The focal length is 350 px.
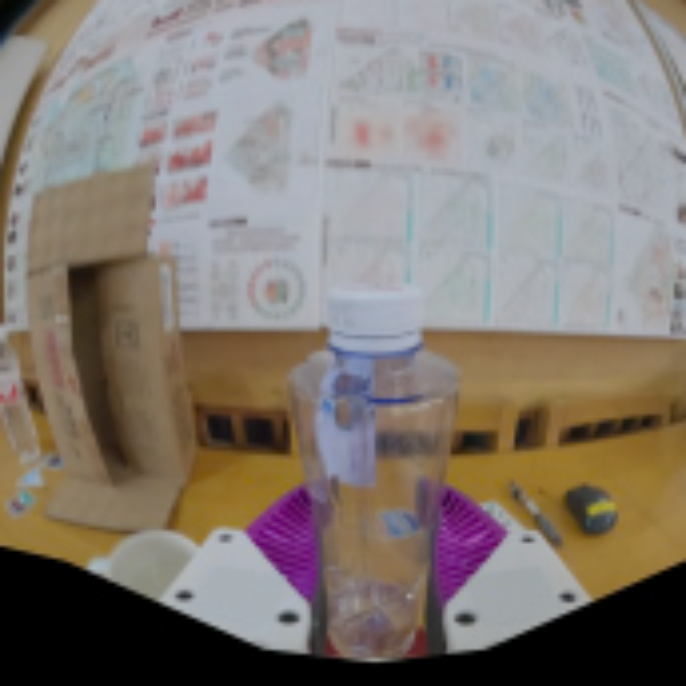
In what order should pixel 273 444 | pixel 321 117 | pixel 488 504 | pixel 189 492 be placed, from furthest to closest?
pixel 273 444 → pixel 321 117 → pixel 189 492 → pixel 488 504

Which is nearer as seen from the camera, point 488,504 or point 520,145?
point 488,504

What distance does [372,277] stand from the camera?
19.26 inches

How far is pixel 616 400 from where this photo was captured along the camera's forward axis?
0.51 meters

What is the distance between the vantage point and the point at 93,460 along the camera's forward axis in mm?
355

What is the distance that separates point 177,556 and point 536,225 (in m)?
0.60

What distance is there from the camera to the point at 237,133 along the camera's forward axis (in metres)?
0.45

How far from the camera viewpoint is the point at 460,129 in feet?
1.43

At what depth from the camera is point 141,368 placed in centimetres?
37.5

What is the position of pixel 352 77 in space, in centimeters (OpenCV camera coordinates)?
(0.4, -41.1, 42.3)

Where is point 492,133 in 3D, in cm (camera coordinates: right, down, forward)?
(22.3, -32.7, 43.2)

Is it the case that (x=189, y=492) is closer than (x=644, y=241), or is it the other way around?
(x=189, y=492)

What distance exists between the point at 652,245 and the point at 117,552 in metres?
0.87

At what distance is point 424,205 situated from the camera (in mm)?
465

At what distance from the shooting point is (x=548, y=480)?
0.41 metres

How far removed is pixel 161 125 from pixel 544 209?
0.66m

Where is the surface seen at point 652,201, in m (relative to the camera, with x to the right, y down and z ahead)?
(0.587, -0.282, 0.422)

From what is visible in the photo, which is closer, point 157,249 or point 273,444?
point 157,249

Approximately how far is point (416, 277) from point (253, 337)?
264 mm

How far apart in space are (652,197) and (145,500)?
38.47 inches

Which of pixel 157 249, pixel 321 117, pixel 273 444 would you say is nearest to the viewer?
pixel 321 117

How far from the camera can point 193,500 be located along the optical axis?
39.1cm

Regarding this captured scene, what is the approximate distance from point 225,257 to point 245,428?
0.960 ft
